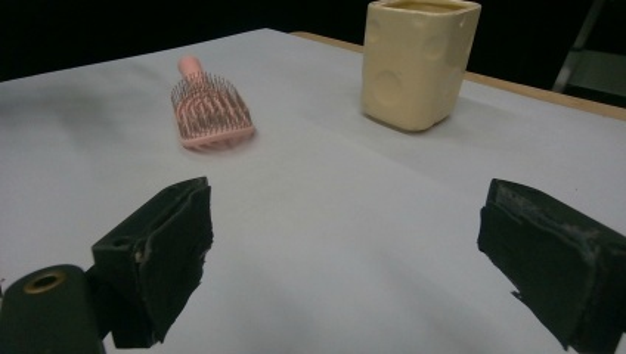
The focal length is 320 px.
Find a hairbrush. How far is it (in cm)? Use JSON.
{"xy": [211, 112], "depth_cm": 31.5}
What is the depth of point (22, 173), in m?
0.273
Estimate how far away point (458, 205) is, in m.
0.232
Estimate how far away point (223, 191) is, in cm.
25.1
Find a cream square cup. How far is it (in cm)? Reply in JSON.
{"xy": [420, 31], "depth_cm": 25.9}
